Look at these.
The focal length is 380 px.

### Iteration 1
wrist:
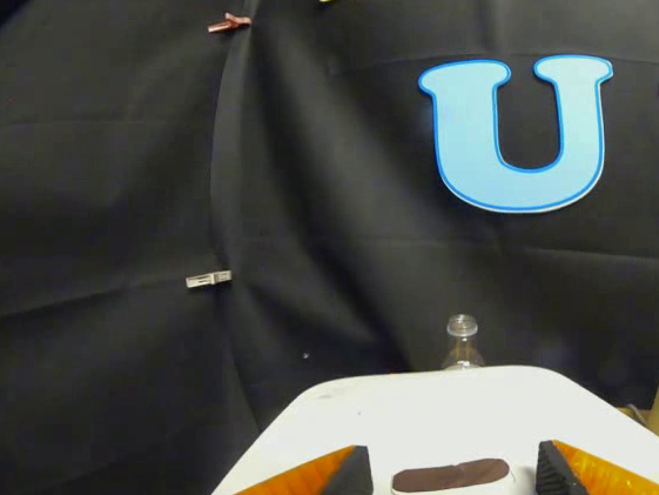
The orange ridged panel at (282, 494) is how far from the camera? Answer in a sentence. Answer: The distance between the lens and the orange ridged panel at (282, 494) is 10.3 centimetres.
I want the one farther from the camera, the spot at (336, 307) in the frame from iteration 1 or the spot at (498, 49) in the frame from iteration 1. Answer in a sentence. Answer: Measured from the camera, the farther of the spot at (336, 307) in the frame from iteration 1 and the spot at (498, 49) in the frame from iteration 1 is the spot at (336, 307) in the frame from iteration 1.
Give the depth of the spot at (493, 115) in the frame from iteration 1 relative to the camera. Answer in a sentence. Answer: As far as I can tell, the spot at (493, 115) in the frame from iteration 1 is 53.2 centimetres from the camera.

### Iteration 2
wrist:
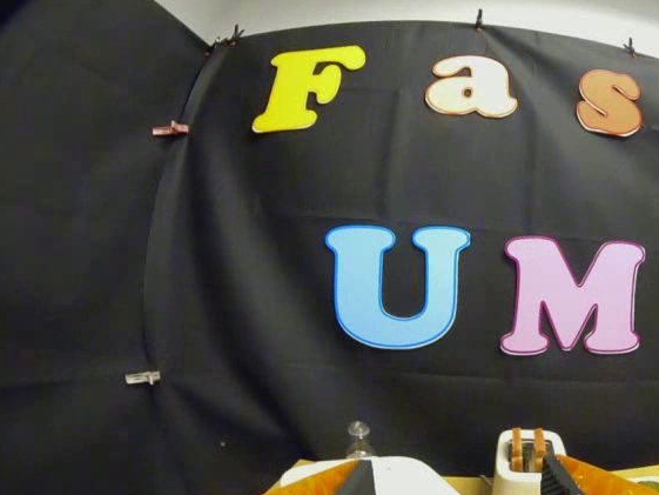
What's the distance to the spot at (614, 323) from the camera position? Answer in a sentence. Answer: The distance from the camera to the spot at (614, 323) is 65.4 centimetres.
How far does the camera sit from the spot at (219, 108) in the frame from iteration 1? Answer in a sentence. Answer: The camera is separated from the spot at (219, 108) in the frame from iteration 1 by 84.4 centimetres.
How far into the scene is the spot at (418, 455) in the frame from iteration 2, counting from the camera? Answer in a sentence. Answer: Measured from the camera, the spot at (418, 455) in the frame from iteration 2 is 75.2 centimetres away.
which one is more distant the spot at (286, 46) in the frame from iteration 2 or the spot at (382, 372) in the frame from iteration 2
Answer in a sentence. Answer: Of the spot at (286, 46) in the frame from iteration 2 and the spot at (382, 372) in the frame from iteration 2, the more remote from the camera is the spot at (286, 46) in the frame from iteration 2.
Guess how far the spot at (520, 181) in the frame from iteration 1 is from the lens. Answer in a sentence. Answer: The estimated depth of the spot at (520, 181) in the frame from iteration 1 from the camera is 52.2 centimetres.
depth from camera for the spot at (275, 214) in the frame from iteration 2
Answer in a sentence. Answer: The scene depth at the spot at (275, 214) in the frame from iteration 2 is 93.0 centimetres.
